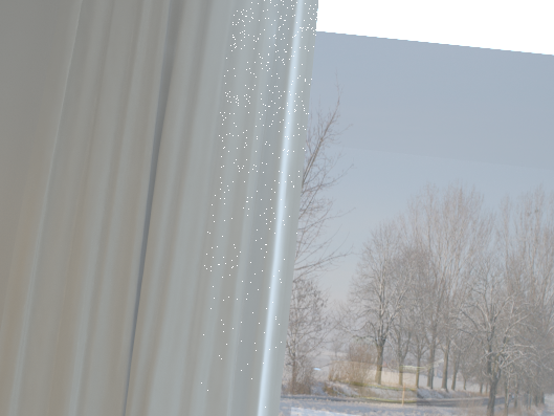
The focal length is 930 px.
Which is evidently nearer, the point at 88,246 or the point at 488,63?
the point at 88,246

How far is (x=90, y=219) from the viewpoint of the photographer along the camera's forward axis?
2440 millimetres

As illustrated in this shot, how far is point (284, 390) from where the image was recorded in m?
2.57

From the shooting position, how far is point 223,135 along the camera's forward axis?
2.45m

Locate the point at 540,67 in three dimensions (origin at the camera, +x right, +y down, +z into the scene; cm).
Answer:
(74, -40, 264)

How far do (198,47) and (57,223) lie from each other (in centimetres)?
61

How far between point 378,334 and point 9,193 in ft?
3.58

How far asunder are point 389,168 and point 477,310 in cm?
46

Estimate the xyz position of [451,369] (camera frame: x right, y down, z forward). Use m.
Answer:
(0.48, 0.44, 2.57)

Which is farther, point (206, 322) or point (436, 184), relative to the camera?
point (436, 184)

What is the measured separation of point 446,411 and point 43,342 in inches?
43.5

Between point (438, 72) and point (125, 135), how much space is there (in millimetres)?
902

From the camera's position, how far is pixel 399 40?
2652 millimetres

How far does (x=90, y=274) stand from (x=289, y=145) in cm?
63

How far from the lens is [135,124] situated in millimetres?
2482

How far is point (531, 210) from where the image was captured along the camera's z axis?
2.60 m

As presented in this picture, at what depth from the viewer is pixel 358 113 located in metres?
2.63

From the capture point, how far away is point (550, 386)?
2560 mm

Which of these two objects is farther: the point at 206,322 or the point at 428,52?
the point at 428,52

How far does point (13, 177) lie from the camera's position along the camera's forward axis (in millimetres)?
2543

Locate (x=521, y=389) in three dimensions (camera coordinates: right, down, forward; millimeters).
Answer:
(663, 493, 2559)
